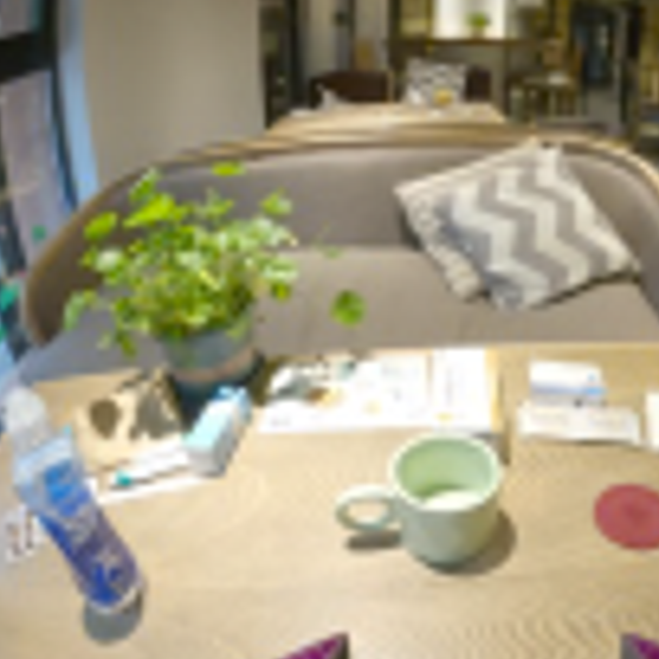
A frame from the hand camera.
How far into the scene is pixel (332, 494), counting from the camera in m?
approx. 0.586 m
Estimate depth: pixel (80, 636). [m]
approx. 0.465 m
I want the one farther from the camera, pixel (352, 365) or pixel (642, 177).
pixel (642, 177)
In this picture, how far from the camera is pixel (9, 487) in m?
approx. 0.675 m
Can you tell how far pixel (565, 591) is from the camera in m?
approx. 0.431 m
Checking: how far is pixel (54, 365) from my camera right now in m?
approx. 1.314 m
